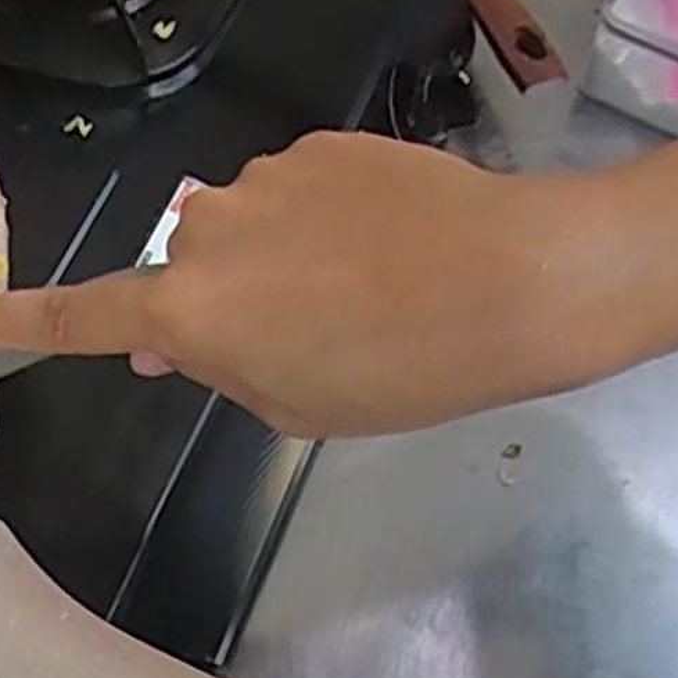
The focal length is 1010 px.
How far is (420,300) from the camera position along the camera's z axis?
215 mm

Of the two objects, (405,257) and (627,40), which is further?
(627,40)

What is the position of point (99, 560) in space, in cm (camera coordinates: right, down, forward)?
(-12.2, 11.3, 50.2)

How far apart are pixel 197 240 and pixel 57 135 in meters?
0.296

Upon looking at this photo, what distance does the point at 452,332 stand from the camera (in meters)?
0.216

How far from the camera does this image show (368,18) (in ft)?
1.940

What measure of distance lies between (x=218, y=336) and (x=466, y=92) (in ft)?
1.217

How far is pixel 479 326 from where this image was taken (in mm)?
215

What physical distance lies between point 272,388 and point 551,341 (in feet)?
0.205

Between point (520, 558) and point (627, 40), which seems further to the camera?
point (627, 40)

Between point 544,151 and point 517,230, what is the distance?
1.623ft

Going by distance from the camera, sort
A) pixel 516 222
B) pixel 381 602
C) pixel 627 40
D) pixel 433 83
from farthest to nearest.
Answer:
pixel 627 40, pixel 433 83, pixel 381 602, pixel 516 222

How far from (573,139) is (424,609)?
34.3 cm

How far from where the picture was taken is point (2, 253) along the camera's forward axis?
0.325 m

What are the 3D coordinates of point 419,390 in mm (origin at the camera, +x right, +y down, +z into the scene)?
(18, 12, 227)

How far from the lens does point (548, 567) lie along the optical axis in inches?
20.89

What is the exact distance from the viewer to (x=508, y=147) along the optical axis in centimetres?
66.6

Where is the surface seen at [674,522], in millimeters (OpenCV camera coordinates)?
(178, 98, 544)

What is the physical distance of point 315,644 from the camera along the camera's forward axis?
495 mm

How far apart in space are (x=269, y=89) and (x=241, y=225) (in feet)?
1.397

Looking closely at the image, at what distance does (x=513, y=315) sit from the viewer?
0.214 meters

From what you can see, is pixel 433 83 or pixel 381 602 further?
pixel 433 83

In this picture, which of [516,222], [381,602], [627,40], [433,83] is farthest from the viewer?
[627,40]
